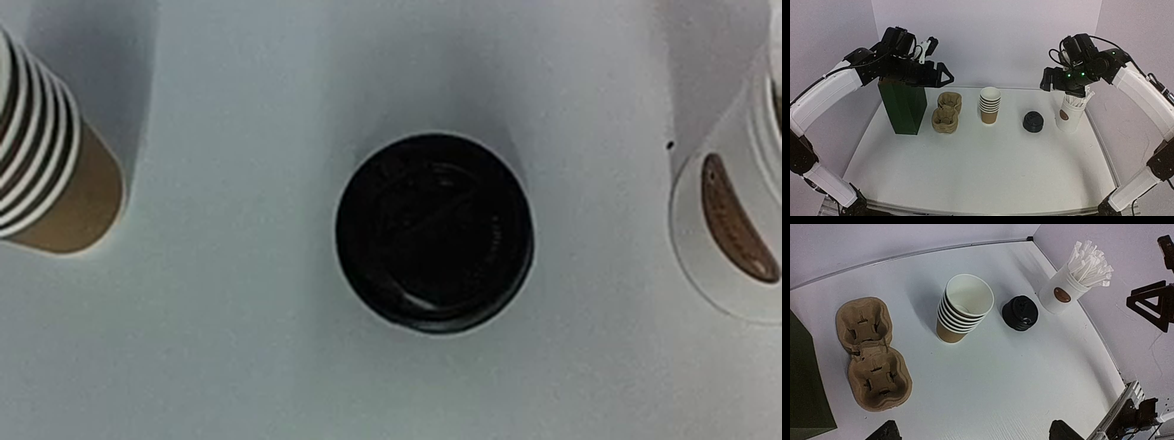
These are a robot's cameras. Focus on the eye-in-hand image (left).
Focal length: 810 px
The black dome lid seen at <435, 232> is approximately 8.9 cm in width.
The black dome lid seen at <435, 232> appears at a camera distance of 36.0 cm.
